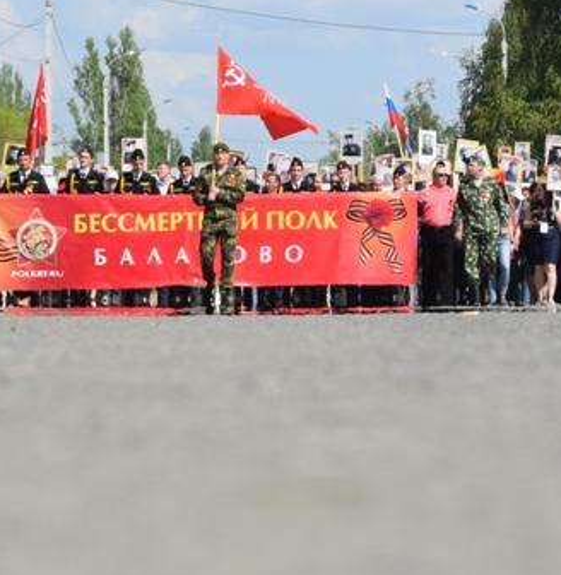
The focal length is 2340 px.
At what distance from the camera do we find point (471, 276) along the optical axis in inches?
1168

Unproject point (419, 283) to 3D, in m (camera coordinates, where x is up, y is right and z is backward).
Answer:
(0.06, 1.78, -30.02)

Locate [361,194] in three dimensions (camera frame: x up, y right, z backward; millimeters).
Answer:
(1149, 1001, -28869)

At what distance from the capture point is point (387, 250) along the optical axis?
95.4ft

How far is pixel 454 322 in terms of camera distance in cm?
2362

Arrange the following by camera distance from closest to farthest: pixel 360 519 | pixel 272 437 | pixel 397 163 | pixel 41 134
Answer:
pixel 360 519, pixel 272 437, pixel 397 163, pixel 41 134

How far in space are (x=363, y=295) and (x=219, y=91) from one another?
5288mm

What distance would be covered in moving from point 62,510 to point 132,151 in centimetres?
2595

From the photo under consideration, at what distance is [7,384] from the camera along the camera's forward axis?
12.6m

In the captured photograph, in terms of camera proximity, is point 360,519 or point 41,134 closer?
point 360,519

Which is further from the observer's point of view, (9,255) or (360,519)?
(9,255)

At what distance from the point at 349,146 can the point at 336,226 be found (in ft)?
55.8

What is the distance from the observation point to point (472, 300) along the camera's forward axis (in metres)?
30.1

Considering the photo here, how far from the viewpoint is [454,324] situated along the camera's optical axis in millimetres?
22957

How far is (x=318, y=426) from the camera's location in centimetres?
999

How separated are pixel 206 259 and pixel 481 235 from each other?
4475mm

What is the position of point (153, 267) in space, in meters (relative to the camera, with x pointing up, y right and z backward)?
(0.24, -1.56, -28.68)

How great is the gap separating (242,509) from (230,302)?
1992 cm

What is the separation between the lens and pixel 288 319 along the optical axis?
24821mm

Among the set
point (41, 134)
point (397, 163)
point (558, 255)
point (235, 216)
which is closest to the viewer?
point (235, 216)

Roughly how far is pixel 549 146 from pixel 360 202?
11.8 metres

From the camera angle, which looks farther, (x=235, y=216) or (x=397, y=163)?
(x=397, y=163)

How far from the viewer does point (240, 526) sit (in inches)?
270
